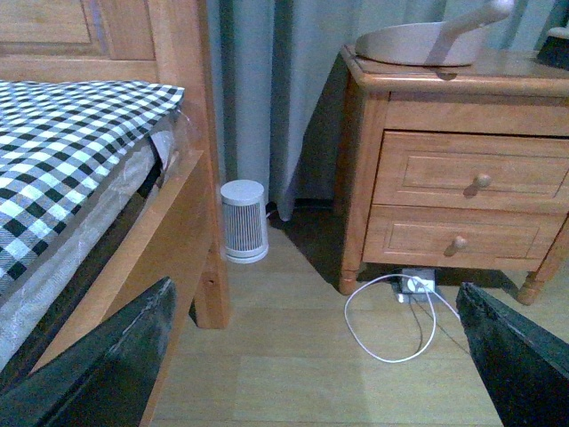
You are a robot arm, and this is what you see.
From the camera's point of view, which is nearer: the bed at (72, 133) or the spot at (390, 313)?
Answer:
the bed at (72, 133)
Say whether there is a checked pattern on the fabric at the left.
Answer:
Yes, there is.
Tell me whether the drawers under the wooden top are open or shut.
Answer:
Shut
The spot at (435, 277) closer than 520 mm to the lens? Return a boolean.
Answer:
false
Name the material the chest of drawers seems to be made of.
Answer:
Wood
What's the camera depth reading for the spot at (444, 255) in millimeters?
Answer:
741 mm
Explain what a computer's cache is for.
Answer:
A cache keeps frequently used data close at hand so the computer can get to it faster.
Please tell me the depth of the spot at (316, 256) as seen from the camera. Measure in millimeters.
Answer:
999 mm
